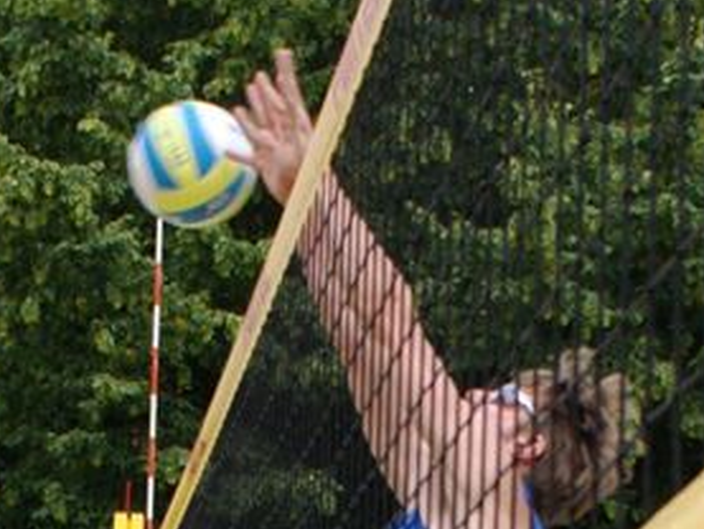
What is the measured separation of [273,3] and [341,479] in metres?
11.4

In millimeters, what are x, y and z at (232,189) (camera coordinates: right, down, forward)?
(-306, -193, 5916)

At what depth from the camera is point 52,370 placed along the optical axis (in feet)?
51.5

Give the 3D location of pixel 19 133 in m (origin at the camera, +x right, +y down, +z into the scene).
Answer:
(-2.32, -0.92, 16.01)

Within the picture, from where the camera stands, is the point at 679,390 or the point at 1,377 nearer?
the point at 679,390

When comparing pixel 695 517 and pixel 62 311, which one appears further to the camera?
pixel 62 311

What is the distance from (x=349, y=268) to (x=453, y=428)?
0.73 metres

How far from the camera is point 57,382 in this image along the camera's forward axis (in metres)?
15.6

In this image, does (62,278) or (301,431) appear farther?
(62,278)

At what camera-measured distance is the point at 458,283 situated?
4610mm

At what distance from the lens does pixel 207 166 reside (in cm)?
589

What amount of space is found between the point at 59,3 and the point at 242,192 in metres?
9.53

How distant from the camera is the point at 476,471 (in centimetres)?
347

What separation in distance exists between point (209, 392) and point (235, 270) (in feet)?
5.48

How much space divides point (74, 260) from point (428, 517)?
11589 mm

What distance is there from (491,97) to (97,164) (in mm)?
11399

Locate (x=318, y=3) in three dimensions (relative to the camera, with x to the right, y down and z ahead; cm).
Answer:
(-23, -178, 1580)

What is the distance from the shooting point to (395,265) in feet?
13.5

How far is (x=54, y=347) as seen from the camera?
1578 centimetres

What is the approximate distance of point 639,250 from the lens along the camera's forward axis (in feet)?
35.1

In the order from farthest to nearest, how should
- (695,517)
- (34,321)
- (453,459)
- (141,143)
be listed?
(34,321), (141,143), (453,459), (695,517)

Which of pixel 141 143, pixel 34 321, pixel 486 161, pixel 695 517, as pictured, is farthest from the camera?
pixel 34 321

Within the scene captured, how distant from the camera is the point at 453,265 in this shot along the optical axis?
4445 millimetres
